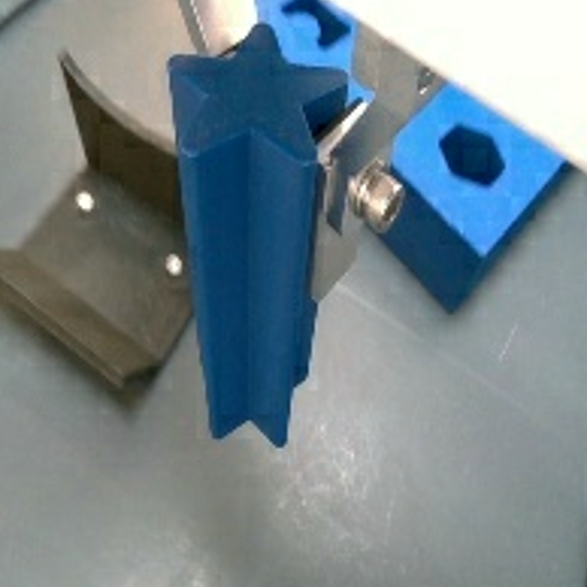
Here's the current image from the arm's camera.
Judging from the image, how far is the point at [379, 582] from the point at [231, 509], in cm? Around 8.3 cm, point to point.
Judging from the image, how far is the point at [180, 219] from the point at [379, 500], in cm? Around 18.3 cm, point to point.
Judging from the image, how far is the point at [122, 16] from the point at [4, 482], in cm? Around 31.9 cm, point to point.
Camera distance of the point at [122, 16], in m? Somewhere near 0.420 m.
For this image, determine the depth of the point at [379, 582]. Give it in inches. It's 9.6 in away.
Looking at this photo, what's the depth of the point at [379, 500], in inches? Roughly 10.4 in.
